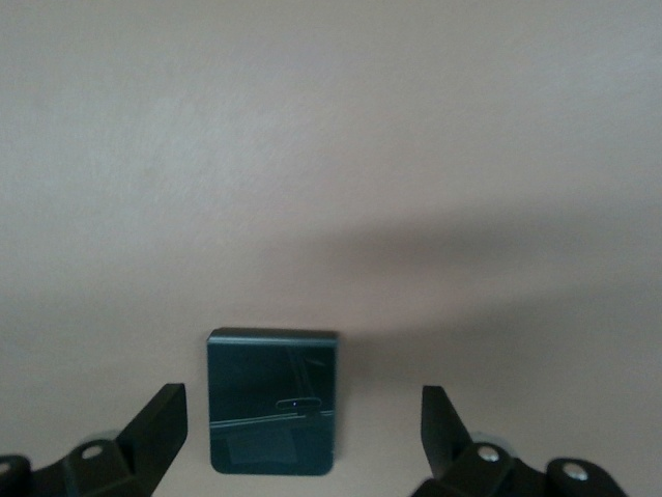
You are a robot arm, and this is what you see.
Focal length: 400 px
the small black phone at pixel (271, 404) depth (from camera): 0.226 m
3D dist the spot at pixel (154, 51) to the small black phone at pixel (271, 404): 0.204 m
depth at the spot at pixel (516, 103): 0.216 m
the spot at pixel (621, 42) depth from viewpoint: 0.211 m
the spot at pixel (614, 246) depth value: 0.226 m
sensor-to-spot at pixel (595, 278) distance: 0.228 m
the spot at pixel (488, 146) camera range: 0.220 m
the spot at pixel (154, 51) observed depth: 0.216 m
